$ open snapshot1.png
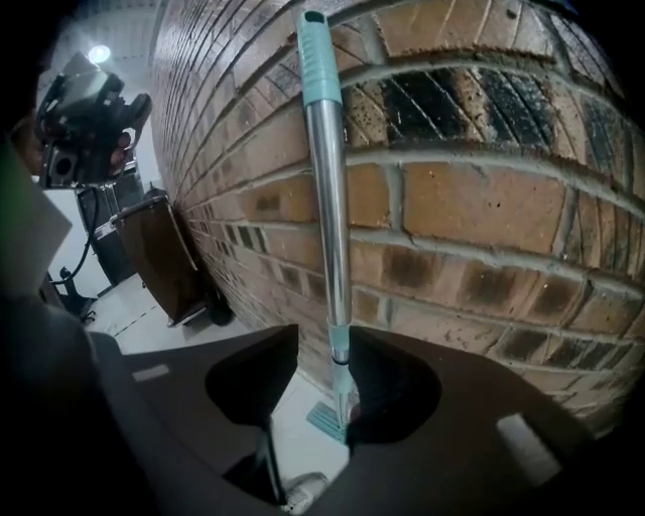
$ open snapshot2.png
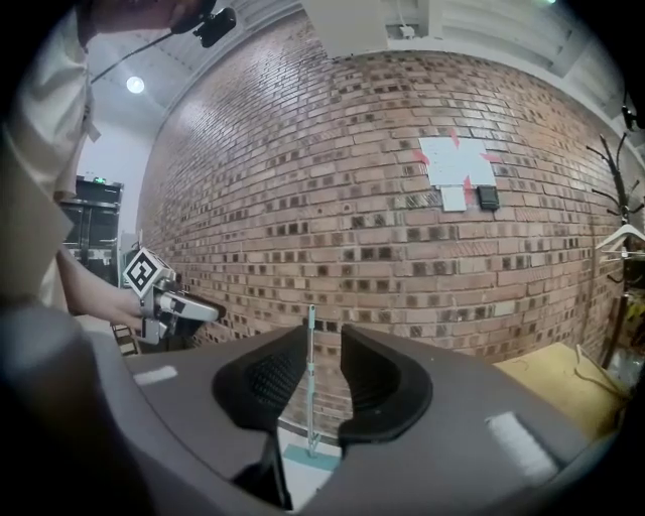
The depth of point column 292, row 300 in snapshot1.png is 10.9 in.
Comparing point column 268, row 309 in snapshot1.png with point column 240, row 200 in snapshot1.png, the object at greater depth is point column 268, row 309 in snapshot1.png.
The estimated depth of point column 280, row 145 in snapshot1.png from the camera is 5.2 in.
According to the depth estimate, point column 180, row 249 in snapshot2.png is 43.2 in from the camera.
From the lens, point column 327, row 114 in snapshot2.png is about 23.9 in away.
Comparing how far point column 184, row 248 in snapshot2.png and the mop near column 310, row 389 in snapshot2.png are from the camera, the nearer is the mop near column 310, row 389 in snapshot2.png.
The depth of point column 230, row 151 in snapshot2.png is 33.5 in.
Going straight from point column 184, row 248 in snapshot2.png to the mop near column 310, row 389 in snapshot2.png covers 56.4 in.
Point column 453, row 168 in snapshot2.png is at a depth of 17.1 in.
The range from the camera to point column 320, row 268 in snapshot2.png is 24.5 in.
